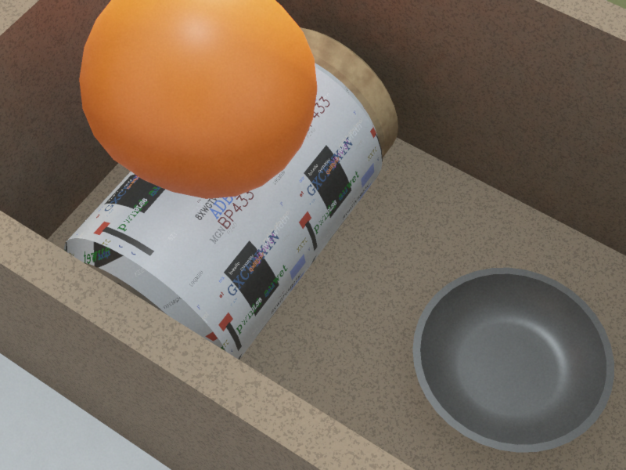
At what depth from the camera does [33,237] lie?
11.79 inches

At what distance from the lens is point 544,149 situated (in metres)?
0.409

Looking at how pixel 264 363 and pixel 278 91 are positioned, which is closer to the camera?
pixel 278 91

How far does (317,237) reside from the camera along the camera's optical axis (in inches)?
15.04

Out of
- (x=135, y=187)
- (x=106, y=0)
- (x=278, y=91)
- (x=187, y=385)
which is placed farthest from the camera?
(x=106, y=0)

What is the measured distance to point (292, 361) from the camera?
405 mm

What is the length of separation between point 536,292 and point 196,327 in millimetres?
149

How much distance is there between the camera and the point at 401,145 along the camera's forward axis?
46.2 cm

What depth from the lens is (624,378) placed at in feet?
1.317

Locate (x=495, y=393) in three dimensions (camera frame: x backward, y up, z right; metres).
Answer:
(-0.394, -0.064, 0.074)

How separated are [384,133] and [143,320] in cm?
15.9

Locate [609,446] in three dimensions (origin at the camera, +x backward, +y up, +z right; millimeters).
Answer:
(-387, -83, 117)

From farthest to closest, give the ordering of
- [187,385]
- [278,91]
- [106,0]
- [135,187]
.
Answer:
[106,0] → [135,187] → [278,91] → [187,385]

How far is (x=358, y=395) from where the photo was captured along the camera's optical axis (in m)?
0.397

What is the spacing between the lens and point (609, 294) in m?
0.421

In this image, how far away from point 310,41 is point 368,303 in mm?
113

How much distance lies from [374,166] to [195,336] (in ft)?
0.476

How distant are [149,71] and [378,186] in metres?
0.179

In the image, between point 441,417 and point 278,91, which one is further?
point 441,417

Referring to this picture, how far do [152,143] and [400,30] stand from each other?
147 mm

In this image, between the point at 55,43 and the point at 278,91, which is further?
the point at 55,43

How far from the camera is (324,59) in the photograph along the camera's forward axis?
39.0 centimetres

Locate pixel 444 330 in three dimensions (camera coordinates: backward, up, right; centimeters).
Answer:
(-40.4, -4.0, 5.5)
